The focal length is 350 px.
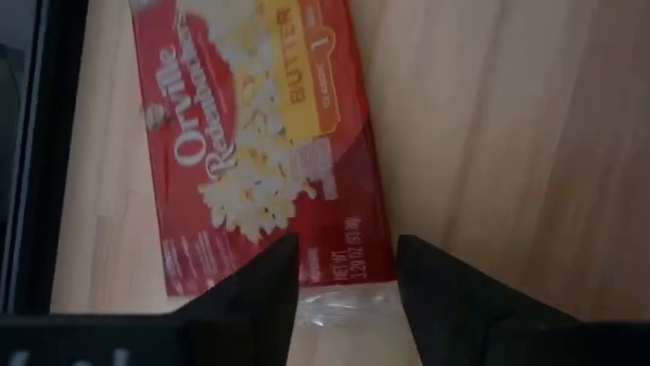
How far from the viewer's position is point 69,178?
0.213 metres

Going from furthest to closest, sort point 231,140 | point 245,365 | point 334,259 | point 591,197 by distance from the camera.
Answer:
1. point 231,140
2. point 334,259
3. point 591,197
4. point 245,365

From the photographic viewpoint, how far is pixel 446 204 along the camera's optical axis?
11.0 centimetres

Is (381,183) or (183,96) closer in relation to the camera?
(381,183)

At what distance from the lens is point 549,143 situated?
98 millimetres

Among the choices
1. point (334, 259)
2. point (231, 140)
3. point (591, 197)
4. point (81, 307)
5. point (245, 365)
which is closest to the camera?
point (245, 365)

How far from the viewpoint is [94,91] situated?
204 mm

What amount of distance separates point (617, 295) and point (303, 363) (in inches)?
4.01

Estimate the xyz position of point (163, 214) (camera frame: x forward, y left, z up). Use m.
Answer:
(0.155, 0.072, -0.014)

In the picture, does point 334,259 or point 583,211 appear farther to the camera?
point 334,259

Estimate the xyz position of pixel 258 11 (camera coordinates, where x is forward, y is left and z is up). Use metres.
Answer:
(0.139, 0.026, 0.068)

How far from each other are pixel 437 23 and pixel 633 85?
0.056 m

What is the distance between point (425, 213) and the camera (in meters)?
0.113

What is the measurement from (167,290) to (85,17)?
0.579ft

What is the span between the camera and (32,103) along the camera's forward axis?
20.7 centimetres

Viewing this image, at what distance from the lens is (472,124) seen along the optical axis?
108mm

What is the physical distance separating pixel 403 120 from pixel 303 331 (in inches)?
3.39

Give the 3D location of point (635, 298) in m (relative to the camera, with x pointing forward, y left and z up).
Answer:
(0.088, -0.078, -0.029)

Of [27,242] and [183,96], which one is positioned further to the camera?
[27,242]

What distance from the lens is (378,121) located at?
12.2 centimetres

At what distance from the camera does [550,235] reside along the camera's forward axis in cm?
9.7

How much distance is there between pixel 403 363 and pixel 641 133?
3.69 inches
